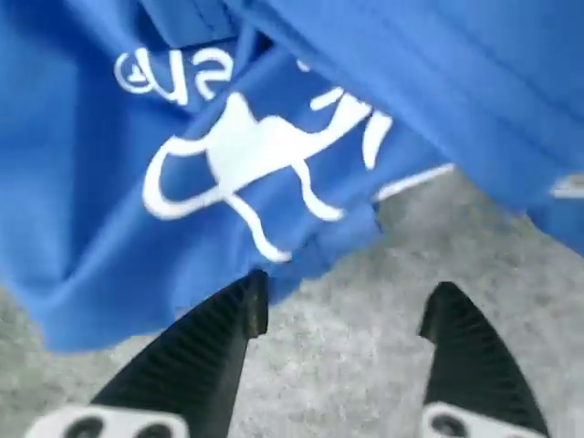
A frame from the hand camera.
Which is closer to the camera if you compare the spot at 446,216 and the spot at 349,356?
Closer: the spot at 446,216
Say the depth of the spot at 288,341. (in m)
Its depth is about 0.174 m.
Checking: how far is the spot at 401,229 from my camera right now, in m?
About 0.154 m.
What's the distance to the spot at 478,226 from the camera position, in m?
About 0.153 m from the camera.
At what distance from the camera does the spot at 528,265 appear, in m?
Approximately 0.160 m.
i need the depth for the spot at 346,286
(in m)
0.164 m from the camera.
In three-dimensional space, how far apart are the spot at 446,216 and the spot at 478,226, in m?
roughly 0.013 m
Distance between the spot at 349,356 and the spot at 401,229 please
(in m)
Approximately 0.062 m.
